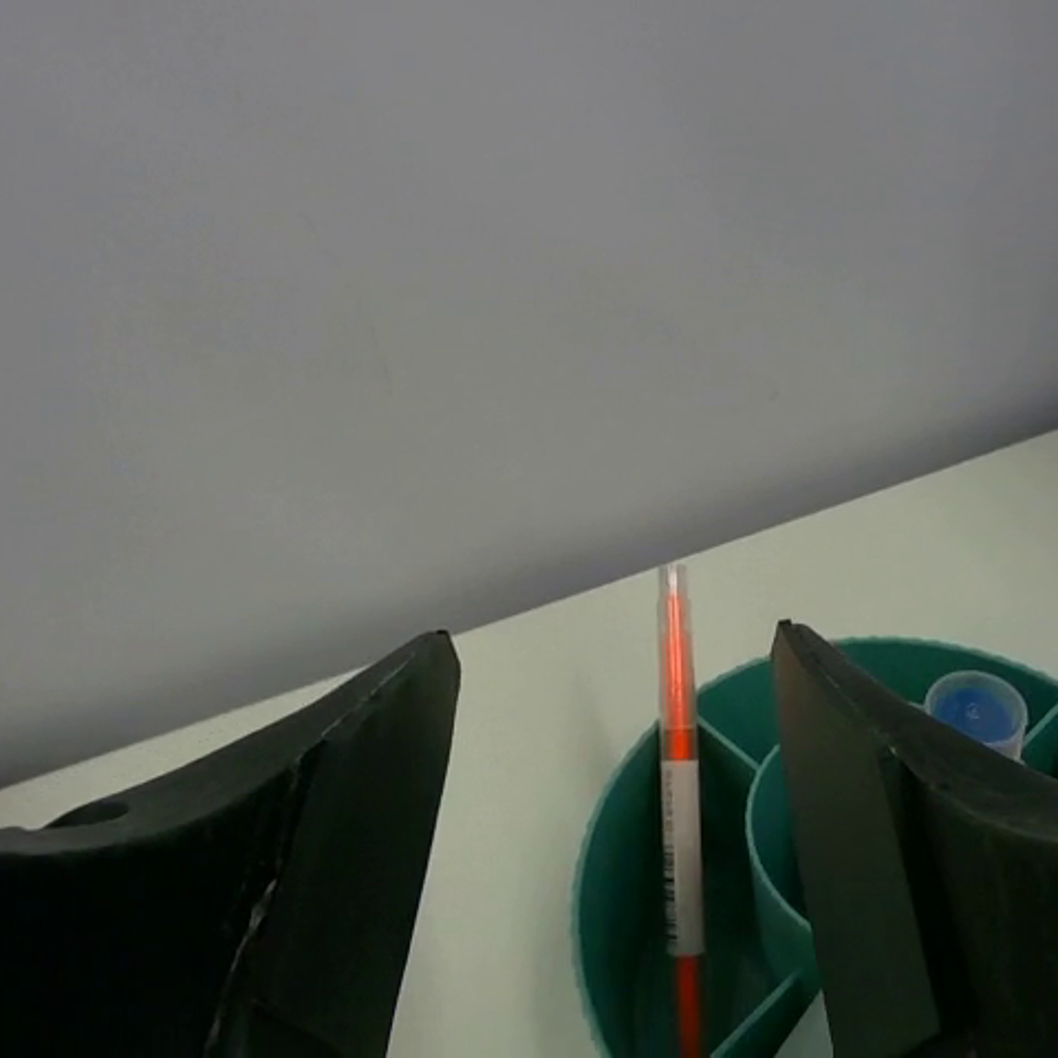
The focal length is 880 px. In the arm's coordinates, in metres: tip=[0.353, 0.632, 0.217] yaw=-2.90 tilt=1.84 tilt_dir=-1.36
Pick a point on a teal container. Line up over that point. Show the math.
Teal container: at (627, 975)
Going straight down, the gripper lands at: (683, 973)
Offset right in the picture ≈ -0.015 m
Offset up in the picture ≈ 0.005 m
Picture right, in the arm's axes = (cos(yaw), sin(yaw)) = (cos(-2.90), sin(-2.90)) = (-0.971, -0.239)
Picture up, in the arm's axes = (-sin(yaw), cos(yaw)) = (0.239, -0.971)
Move = offset right * picture right + offset up * picture up = -0.015 * (-0.971, -0.239) + 0.005 * (0.239, -0.971) = (0.016, -0.001) m
Goal = tip + move = (0.353, 0.632) + (0.016, -0.001) = (0.369, 0.631) m
Distance to move = sqrt(0.016^2 + (-0.001)^2) = 0.016 m
Lined up before moving (within 0.02 m)? 0.016 < 0.02, so yes
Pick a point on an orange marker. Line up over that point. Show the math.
Orange marker: at (675, 638)
Going straight down, the gripper lands at: (683, 973)
Offset right in the picture ≈ 0.006 m
Offset up in the picture ≈ 0.070 m
Picture right, in the arm's axes = (cos(yaw), sin(yaw)) = (cos(-2.90), sin(-2.90)) = (-0.971, -0.239)
Picture up, in the arm's axes = (-sin(yaw), cos(yaw)) = (0.239, -0.971)
Move = offset right * picture right + offset up * picture up = 0.006 * (-0.971, -0.239) + 0.070 * (0.239, -0.971) = (0.011, -0.069) m
Goal = tip + move = (0.353, 0.632) + (0.011, -0.069) = (0.364, 0.563) m
Distance to move = sqrt(0.011^2 + (-0.069)^2) = 0.070 m
Lined up before moving (within 0.02 m)? 0.070 >= 0.02, so no
